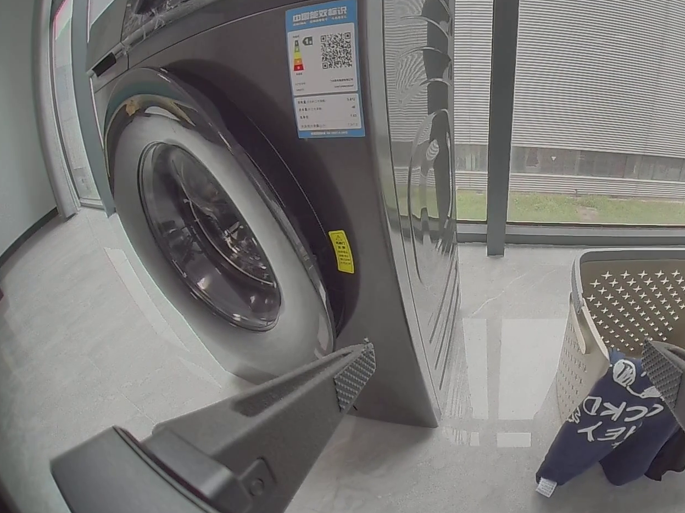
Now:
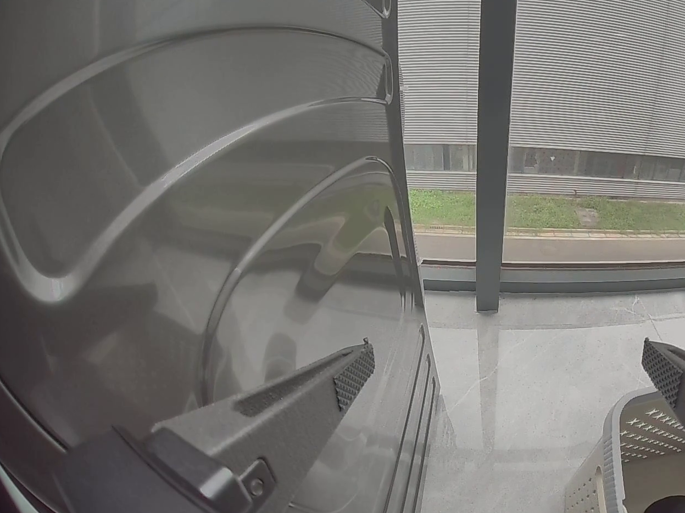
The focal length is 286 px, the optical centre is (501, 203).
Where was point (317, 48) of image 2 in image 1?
[436, 55]
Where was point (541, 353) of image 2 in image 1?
[538, 283]
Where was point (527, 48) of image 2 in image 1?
[529, 51]
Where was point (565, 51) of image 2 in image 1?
[554, 56]
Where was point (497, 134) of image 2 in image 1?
[505, 114]
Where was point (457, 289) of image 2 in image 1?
[471, 240]
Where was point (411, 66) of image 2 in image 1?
hidden
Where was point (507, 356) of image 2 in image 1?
[511, 284]
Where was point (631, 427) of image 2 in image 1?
[596, 292]
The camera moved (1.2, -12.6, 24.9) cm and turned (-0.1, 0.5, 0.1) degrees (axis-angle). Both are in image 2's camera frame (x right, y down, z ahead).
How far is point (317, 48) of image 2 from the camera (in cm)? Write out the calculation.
Same point in image 1: (436, 55)
Lens distortion: too large to triangulate
Depth ≈ 14.4 cm
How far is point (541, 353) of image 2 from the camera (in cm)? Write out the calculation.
Same point in image 1: (538, 283)
Lens distortion: too large to triangulate
Depth ≈ 69.2 cm
